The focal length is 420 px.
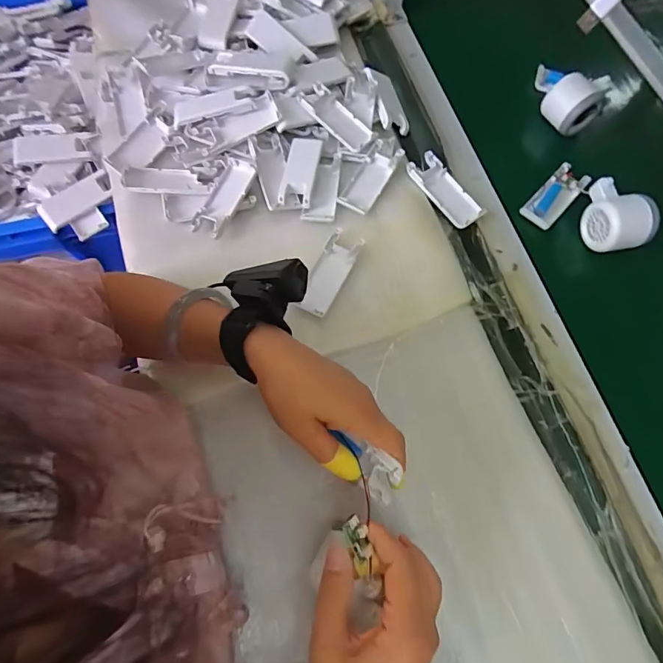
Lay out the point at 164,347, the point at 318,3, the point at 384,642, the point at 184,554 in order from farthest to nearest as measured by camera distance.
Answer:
the point at 318,3, the point at 164,347, the point at 184,554, the point at 384,642

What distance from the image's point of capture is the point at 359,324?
0.44 metres

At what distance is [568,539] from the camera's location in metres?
0.38

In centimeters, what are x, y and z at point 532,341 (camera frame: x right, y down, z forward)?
(21.5, 1.0, 45.2)

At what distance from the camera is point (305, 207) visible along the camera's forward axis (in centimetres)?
48.9

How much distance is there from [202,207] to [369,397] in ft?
1.00

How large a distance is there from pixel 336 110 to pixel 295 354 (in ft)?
1.18

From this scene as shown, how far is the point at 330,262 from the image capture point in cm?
46.2

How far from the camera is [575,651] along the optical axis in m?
0.34

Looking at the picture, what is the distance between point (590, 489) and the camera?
1.302 feet

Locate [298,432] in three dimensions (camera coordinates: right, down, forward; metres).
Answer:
(-0.023, 0.072, 0.303)

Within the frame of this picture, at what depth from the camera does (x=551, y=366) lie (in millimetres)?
442

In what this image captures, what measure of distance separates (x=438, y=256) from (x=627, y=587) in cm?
35.1

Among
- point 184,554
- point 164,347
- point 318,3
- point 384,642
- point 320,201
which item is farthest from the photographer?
point 318,3

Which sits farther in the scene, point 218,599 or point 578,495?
point 578,495

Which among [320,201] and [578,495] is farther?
[320,201]

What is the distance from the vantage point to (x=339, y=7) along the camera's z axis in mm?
592

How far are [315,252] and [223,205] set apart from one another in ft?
0.40

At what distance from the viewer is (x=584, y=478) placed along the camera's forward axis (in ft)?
1.31

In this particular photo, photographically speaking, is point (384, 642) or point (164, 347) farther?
point (164, 347)

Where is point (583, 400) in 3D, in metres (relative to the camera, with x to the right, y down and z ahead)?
(0.255, 0.070, 0.429)

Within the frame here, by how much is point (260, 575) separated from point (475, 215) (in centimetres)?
43.3

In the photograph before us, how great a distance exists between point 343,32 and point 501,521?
2.217 ft
